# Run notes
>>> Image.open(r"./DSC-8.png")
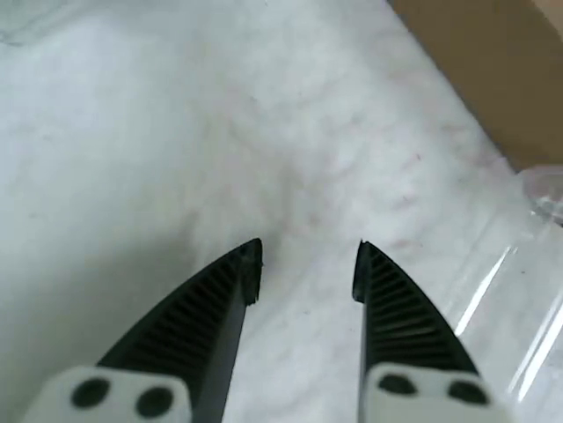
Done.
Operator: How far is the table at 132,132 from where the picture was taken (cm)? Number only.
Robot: 15.7
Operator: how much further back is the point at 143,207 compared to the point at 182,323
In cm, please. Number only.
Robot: 5.5
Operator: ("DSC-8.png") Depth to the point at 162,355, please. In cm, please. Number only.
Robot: 8.5
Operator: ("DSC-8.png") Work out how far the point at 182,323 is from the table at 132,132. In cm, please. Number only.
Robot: 9.1
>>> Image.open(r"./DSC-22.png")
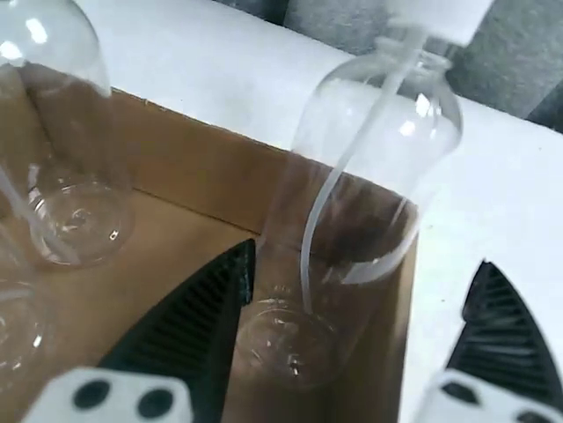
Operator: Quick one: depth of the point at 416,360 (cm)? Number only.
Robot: 16.6
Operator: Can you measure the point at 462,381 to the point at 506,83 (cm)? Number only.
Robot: 28.6
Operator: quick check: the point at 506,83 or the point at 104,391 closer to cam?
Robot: point at 104,391
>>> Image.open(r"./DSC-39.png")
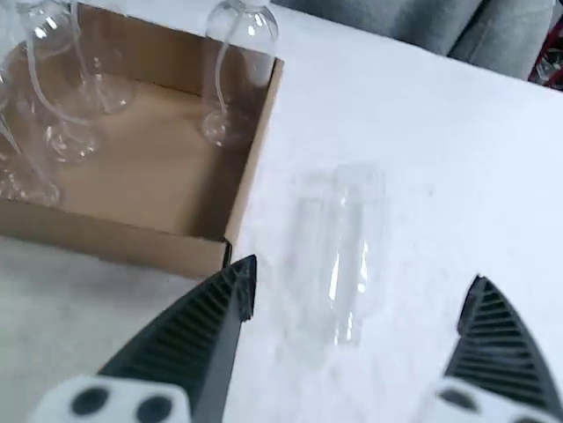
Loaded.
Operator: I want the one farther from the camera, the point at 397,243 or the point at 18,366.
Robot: point at 397,243
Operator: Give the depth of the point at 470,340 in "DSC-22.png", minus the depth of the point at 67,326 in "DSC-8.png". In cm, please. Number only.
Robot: -4.8
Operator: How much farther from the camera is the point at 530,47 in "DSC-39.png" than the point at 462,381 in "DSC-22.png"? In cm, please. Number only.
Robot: 40.8
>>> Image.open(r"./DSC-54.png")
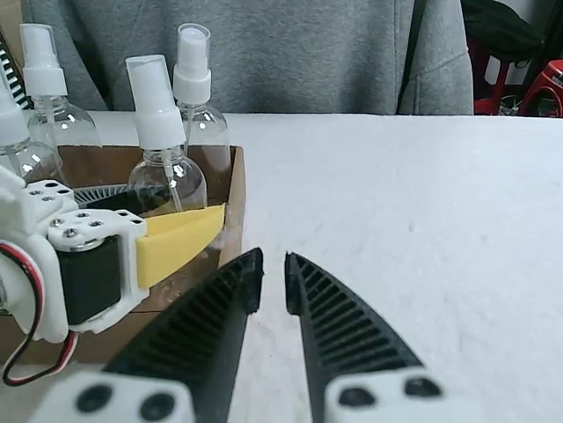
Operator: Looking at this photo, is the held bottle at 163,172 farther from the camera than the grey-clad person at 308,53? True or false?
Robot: false
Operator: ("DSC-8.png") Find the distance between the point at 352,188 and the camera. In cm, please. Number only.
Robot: 16.7
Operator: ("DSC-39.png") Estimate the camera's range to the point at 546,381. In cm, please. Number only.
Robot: 7.9
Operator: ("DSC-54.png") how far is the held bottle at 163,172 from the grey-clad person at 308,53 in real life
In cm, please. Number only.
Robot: 31.9
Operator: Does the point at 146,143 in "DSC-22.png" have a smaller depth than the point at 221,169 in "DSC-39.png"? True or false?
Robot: true
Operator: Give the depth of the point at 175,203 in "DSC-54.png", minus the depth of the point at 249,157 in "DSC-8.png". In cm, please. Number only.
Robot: 6.8
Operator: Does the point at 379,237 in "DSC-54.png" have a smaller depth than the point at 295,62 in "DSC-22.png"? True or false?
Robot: false
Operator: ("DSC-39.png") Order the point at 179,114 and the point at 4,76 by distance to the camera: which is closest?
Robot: point at 4,76
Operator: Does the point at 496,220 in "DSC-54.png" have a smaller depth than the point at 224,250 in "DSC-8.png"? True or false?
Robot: false
